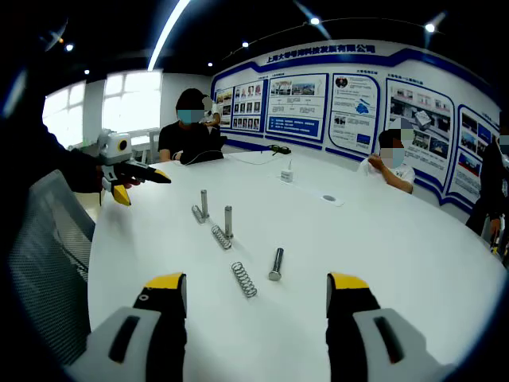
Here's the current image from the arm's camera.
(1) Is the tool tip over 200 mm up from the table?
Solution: No
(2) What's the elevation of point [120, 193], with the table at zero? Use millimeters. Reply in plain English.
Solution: It's 88 mm up.
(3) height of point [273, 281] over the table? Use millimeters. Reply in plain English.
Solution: It's 0 mm up.
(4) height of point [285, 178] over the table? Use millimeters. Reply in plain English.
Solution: It's 17 mm up.
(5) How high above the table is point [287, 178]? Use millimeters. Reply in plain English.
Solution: Its height is 18 mm.
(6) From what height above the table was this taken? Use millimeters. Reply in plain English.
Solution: It's 183 mm up.
